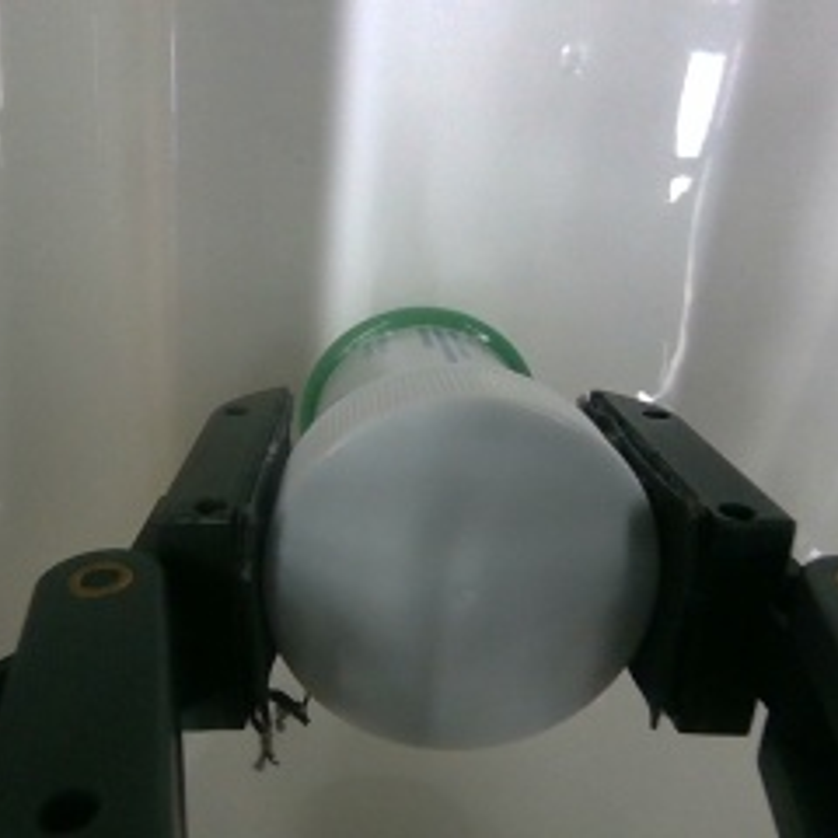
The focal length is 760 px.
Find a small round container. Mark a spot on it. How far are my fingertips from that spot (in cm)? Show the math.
Where the fingertips would meet: pixel (422, 462), depth ≈ 11.2 cm
Small round container: pixel (462, 549), depth ≈ 7.7 cm
Ahead = object depth − fingertip depth = 7.7 − 11.2 = -3.5 cm
Right of the fingertips ≈ 0.1 cm
Down from the fingertips ≈ 0.7 cm
Distance = √(ahead² + right² + down²) = √((-3.5)² + 0.1² + 0.7²) = 3.6 cm
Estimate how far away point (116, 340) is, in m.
0.16
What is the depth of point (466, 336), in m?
0.11
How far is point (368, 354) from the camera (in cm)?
10.5
